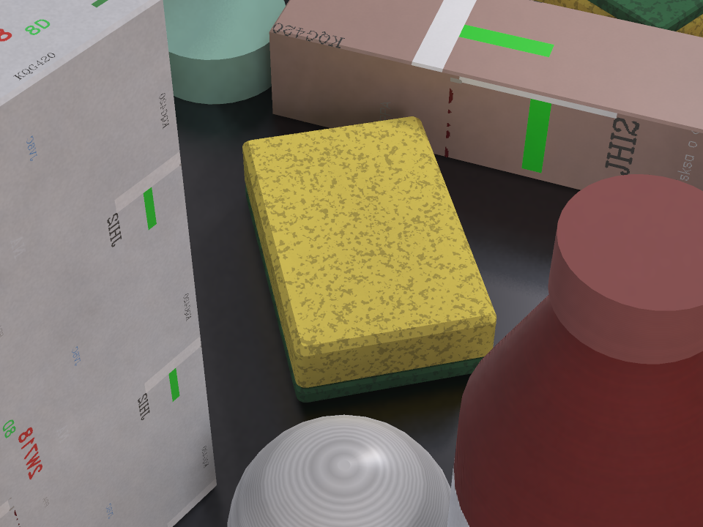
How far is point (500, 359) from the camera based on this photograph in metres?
0.258

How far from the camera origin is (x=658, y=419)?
23.7 cm

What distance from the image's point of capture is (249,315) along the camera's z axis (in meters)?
0.436

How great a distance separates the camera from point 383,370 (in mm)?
409

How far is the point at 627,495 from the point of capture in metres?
0.242

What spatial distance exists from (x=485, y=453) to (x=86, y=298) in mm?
95

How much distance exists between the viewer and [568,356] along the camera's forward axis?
23.8 cm

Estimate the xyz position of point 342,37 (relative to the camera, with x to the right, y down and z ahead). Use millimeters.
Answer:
(-3, -74, 467)

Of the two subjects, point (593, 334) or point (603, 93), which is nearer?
point (593, 334)

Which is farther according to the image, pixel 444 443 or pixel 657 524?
pixel 444 443

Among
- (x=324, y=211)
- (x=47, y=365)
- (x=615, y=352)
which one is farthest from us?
(x=324, y=211)

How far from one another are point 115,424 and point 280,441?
40mm

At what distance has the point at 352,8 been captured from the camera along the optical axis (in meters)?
0.477

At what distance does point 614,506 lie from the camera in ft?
0.799

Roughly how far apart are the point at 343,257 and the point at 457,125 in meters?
0.077

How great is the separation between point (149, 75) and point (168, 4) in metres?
0.234

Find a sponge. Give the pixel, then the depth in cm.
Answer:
(365, 259), 41.8 cm

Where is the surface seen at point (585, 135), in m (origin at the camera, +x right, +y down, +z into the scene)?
(0.074, -0.041, 0.455)
